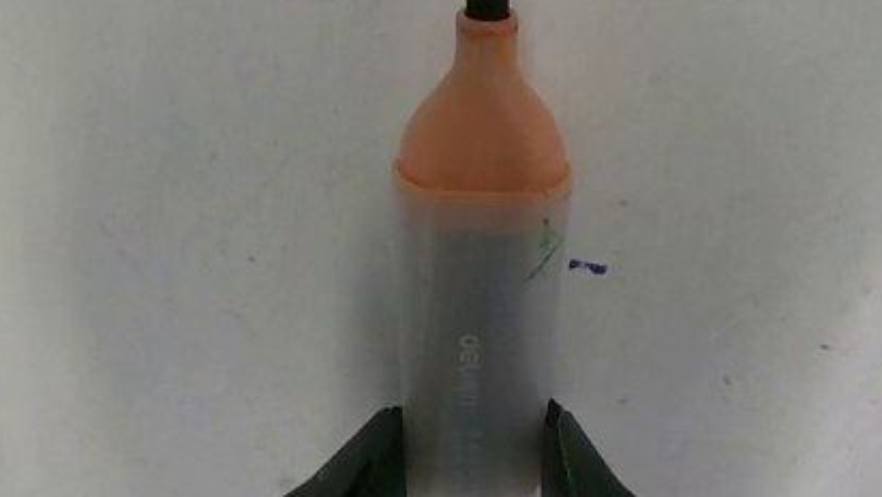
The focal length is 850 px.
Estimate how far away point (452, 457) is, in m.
0.13
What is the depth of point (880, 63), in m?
0.12
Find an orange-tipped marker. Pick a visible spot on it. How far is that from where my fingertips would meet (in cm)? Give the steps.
Where the fingertips would meet: at (472, 428), depth ≈ 14.9 cm
Orange-tipped marker: at (482, 172), depth ≈ 10.1 cm
Forward = object depth − fingertip depth = 10.1 − 14.9 = -4.8 cm
Right of the fingertips ≈ 0.3 cm
Down from the fingertips ≈ -3.7 cm
Total distance = √(forward² + right² + down²) = √((-4.8)² + 0.3² + (-3.7)²) = 6.1 cm
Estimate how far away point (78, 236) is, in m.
0.14
